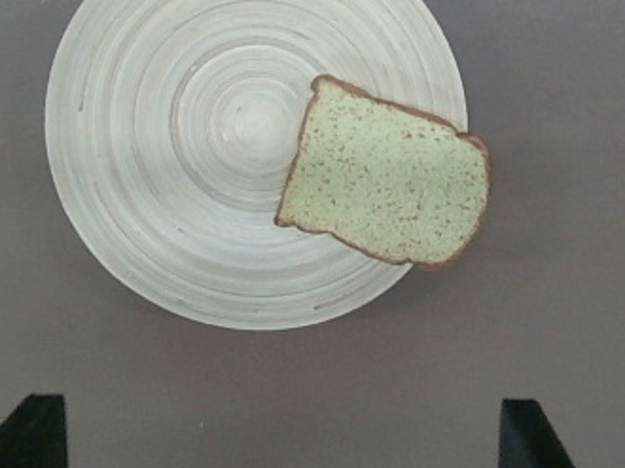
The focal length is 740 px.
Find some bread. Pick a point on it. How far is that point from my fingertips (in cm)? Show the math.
Where the fingertips would meet: at (287, 412), depth ~ 16.4 cm
Bread: at (385, 179), depth ~ 52.1 cm
Ahead = object depth - fingertip depth = 52.1 - 16.4 = 35.7 cm
Right of the fingertips ~ 4.7 cm
Down from the fingertips ~ -3.1 cm
Straight-line distance = sqrt(ahead**2 + right**2 + down**2) = sqrt(35.7**2 + 4.7**2 + (-3.1)**2) = 36.1 cm
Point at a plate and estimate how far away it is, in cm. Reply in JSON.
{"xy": [190, 55], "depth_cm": 53.6}
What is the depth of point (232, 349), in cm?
58.7
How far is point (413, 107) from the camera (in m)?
0.530
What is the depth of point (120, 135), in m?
0.539
